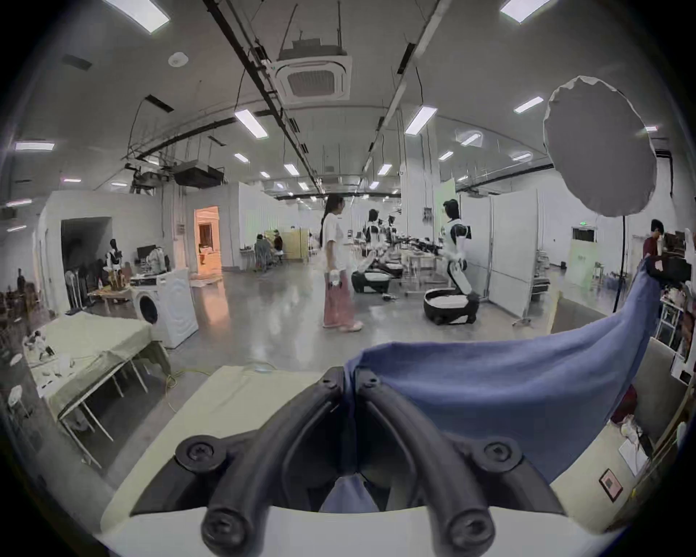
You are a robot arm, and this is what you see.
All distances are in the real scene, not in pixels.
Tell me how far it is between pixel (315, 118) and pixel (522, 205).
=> 650 centimetres
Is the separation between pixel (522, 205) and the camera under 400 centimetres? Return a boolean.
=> True
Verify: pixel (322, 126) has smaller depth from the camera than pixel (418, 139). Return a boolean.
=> False
